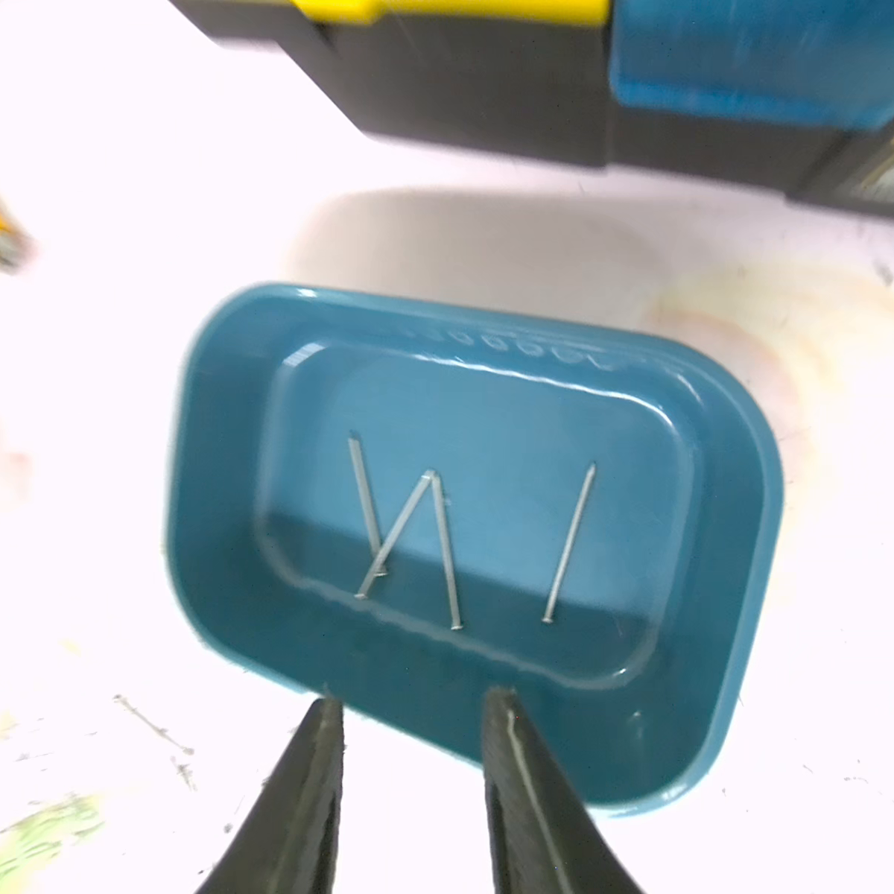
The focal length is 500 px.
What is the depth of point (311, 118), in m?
0.281
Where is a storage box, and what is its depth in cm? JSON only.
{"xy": [734, 542], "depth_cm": 17.5}
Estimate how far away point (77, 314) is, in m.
0.349
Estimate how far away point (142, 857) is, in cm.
35.2
